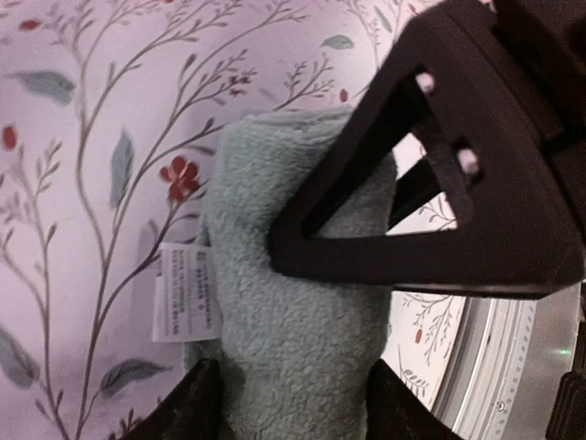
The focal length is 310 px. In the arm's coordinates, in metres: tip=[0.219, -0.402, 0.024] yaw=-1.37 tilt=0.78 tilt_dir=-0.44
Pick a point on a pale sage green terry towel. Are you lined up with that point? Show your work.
Pale sage green terry towel: pixel (304, 341)
Where the gripper would land if it went straight down: (291, 373)
Offset right in the picture ~ -0.006 m (measured parallel to the ground, though from here the point appears right of the landing spot)
Offset up in the picture ~ 0.016 m
Picture right, in the arm's axes = (cos(yaw), sin(yaw)) = (cos(-1.37), sin(-1.37)) = (0.199, -0.980)
Picture up, in the arm's axes = (-sin(yaw), cos(yaw)) = (0.980, 0.199)
Move = offset right * picture right + offset up * picture up = -0.006 * (0.199, -0.980) + 0.016 * (0.980, 0.199) = (0.014, 0.009) m
New position = tip + move = (0.219, -0.402) + (0.014, 0.009) = (0.233, -0.393) m
Distance to move = sqrt(0.014**2 + 0.009**2) = 0.017 m
Lined up (within 0.02 m)? 0.017 < 0.02, so yes
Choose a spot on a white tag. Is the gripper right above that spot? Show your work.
White tag: pixel (188, 315)
Where the gripper would land if it went straight down: (291, 373)
Offset right in the picture ~ -0.029 m
Offset up in the picture ~ 0.018 m
Picture right, in the arm's axes = (cos(yaw), sin(yaw)) = (cos(-1.37), sin(-1.37)) = (0.199, -0.980)
Picture up, in the arm's axes = (-sin(yaw), cos(yaw)) = (0.980, 0.199)
Move = offset right * picture right + offset up * picture up = -0.029 * (0.199, -0.980) + 0.018 * (0.980, 0.199) = (0.012, 0.032) m
New position = tip + move = (0.219, -0.402) + (0.012, 0.032) = (0.231, -0.370) m
Distance to move = sqrt(0.012**2 + 0.032**2) = 0.034 m
Lined up (within 0.02 m)? 0.034 >= 0.02, so no
